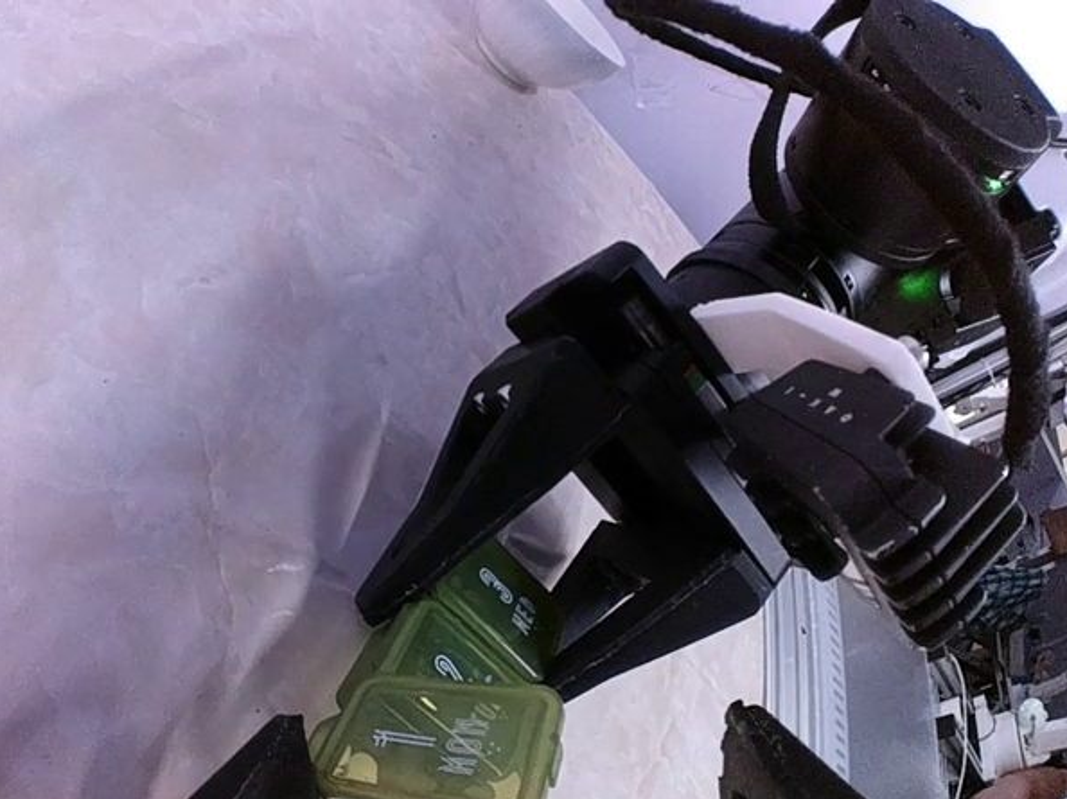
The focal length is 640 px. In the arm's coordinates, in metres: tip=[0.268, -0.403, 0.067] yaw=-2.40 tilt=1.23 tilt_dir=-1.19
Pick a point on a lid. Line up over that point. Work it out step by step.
Lid: pixel (449, 753)
Where the gripper would land: (494, 748)
Error right in the image: about -0.004 m
Error up in the image: about 0.001 m
Image right, in the arm's axes = (cos(yaw), sin(yaw)) = (cos(-2.40), sin(-2.40)) = (-0.737, -0.675)
Image up, in the arm's axes = (-sin(yaw), cos(yaw)) = (0.675, -0.737)
Move = error right * image right + error up * image up = -0.004 * (-0.737, -0.675) + 0.001 * (0.675, -0.737) = (0.004, 0.002) m
Target = tip + move = (0.268, -0.403) + (0.004, 0.002) = (0.272, -0.401) m
Length of the move = sqrt(0.004^2 + 0.002^2) = 0.004 m
Lined up before moving (within 0.02 m)? 0.004 < 0.02, so yes
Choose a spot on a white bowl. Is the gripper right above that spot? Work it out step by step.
White bowl: pixel (541, 43)
Where the gripper would land: (494, 748)
Error right in the image: about 0.043 m
Error up in the image: about 0.389 m
Image right, in the arm's axes = (cos(yaw), sin(yaw)) = (cos(-2.40), sin(-2.40)) = (-0.737, -0.675)
Image up, in the arm's axes = (-sin(yaw), cos(yaw)) = (0.675, -0.737)
Move = error right * image right + error up * image up = 0.043 * (-0.737, -0.675) + 0.389 * (0.675, -0.737) = (0.231, -0.316) m
Target = tip + move = (0.268, -0.403) + (0.231, -0.316) = (0.499, -0.719) m
Length of the move = sqrt(0.231^2 + (-0.316)^2) = 0.391 m
Lined up (within 0.02 m)? 0.391 >= 0.02, so no
